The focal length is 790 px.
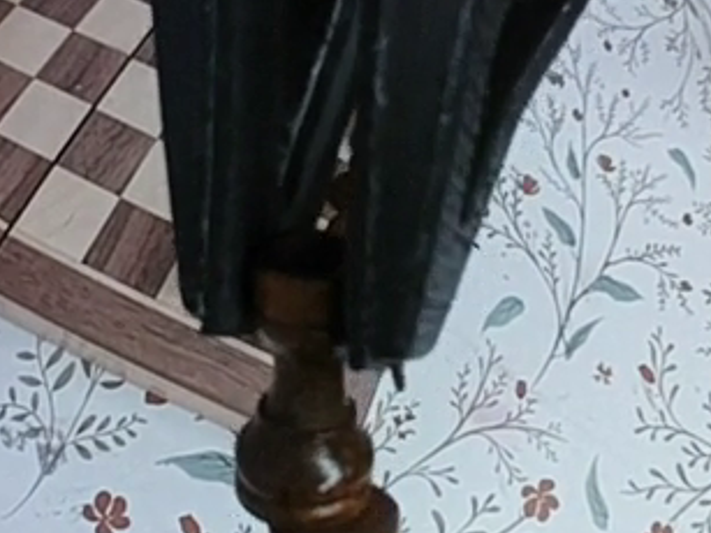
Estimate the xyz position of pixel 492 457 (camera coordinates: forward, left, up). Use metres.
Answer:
(0.311, -0.055, -0.078)

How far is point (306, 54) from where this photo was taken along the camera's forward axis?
0.254ft

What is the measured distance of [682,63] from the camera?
1.545 ft

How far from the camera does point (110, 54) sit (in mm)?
308

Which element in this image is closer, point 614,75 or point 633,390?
point 633,390

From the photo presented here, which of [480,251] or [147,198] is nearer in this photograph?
[147,198]

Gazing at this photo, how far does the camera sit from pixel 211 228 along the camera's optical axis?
2.96 inches

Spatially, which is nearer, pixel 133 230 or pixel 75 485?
pixel 75 485

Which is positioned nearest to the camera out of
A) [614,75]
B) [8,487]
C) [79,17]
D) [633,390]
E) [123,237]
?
[8,487]

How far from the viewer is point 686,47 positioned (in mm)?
483

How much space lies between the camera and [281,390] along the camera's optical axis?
3.22 inches

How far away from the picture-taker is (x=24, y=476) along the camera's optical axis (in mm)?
253

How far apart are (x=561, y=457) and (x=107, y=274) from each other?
0.197 m

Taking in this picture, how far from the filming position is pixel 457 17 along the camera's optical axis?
63 millimetres

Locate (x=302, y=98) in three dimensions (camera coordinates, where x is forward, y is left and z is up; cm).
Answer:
(7.8, 0.5, 1.7)

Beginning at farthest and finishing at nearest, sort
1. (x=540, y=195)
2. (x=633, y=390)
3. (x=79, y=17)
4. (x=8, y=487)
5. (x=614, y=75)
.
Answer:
1. (x=614, y=75)
2. (x=540, y=195)
3. (x=633, y=390)
4. (x=79, y=17)
5. (x=8, y=487)

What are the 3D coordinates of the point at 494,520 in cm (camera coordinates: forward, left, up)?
(29.9, -5.5, -10.0)

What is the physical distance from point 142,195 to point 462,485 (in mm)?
166

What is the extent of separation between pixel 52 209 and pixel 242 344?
8.5cm

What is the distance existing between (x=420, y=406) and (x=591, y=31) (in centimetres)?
27.2

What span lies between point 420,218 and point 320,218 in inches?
0.64

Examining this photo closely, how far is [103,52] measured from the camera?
1.010 feet

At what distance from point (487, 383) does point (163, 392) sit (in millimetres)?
133
